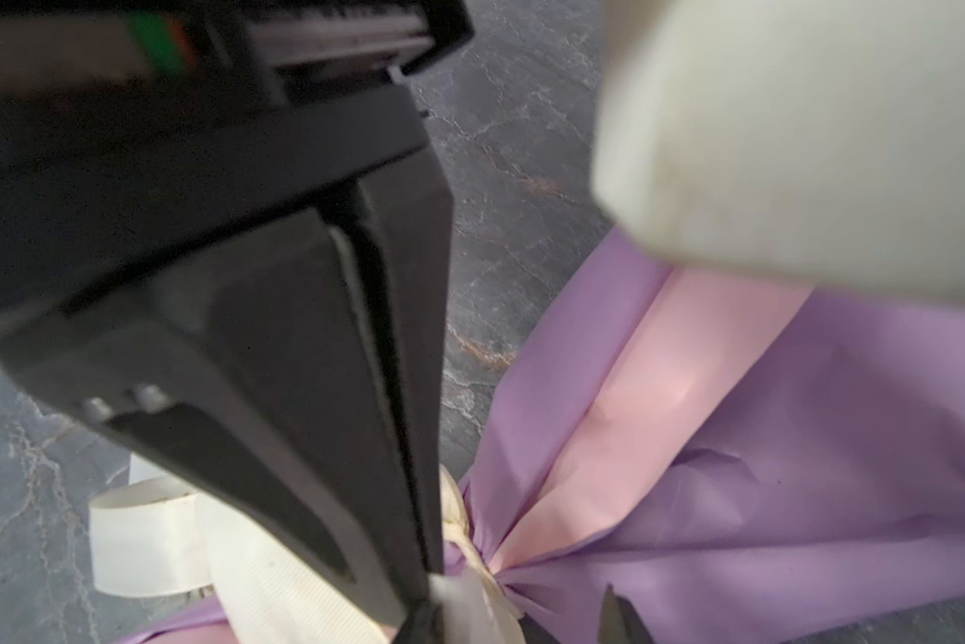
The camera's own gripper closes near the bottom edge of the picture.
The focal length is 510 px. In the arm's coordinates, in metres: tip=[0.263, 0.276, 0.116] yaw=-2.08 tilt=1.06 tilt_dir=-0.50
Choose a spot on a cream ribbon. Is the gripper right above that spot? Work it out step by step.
Cream ribbon: pixel (291, 639)
Going straight down, the gripper lands at: (514, 635)
Gap right in the picture ≈ -0.052 m
Gap up in the picture ≈ 0.002 m
Picture right, in the arm's axes = (cos(yaw), sin(yaw)) = (cos(-2.08), sin(-2.08)) = (-0.487, -0.873)
Picture up, in the arm's axes = (-sin(yaw), cos(yaw)) = (0.873, -0.487)
Move = gap right · picture right + gap up · picture up = -0.052 · (-0.487, -0.873) + 0.002 · (0.873, -0.487) = (0.027, 0.044) m
New position = tip + move = (0.263, 0.276) + (0.027, 0.044) = (0.290, 0.320) m
Length of the move = √(0.027² + 0.044²) = 0.052 m
Lined up (within 0.02 m)? 0.052 ≥ 0.02, so no
